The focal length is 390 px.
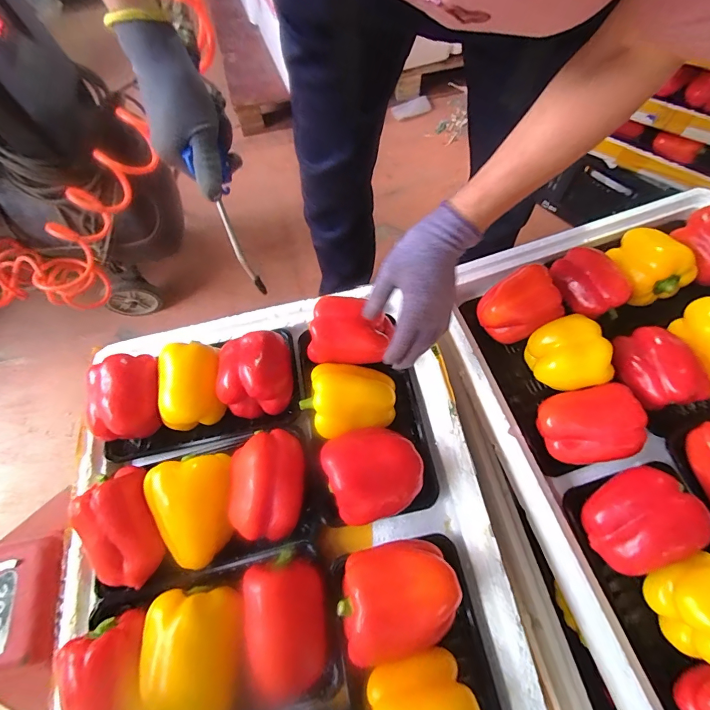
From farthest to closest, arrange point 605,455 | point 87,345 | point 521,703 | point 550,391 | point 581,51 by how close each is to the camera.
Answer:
point 87,345
point 550,391
point 605,455
point 521,703
point 581,51

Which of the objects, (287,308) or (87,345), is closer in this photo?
(287,308)

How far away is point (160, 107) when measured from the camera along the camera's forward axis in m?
0.33

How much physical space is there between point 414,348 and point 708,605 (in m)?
0.34

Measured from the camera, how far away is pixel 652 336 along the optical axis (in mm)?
455

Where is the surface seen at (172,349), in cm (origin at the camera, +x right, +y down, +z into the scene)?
(-21.6, -0.7, 47.0)

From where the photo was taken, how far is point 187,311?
109.3 centimetres

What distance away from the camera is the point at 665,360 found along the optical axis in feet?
1.41

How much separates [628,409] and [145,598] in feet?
1.81

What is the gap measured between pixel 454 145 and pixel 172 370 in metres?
1.16

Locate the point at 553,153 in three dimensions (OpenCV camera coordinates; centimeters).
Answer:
(17.5, -17.8, 33.3)

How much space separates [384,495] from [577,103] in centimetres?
38.5

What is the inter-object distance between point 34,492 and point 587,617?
1.06 meters

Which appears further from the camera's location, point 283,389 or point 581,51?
point 283,389

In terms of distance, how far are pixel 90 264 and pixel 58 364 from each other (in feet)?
1.54

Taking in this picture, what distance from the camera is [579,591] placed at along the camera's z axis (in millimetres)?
397

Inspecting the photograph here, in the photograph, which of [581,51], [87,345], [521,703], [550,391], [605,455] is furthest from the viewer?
[87,345]

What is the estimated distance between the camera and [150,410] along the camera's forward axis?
0.47m

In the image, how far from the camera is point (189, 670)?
1.155 feet

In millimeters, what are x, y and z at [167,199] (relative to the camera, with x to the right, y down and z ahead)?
(-400, -335, 835)

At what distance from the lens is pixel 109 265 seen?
2.551 ft

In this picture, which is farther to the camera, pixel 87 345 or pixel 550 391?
pixel 87 345

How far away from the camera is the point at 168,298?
106.6 centimetres
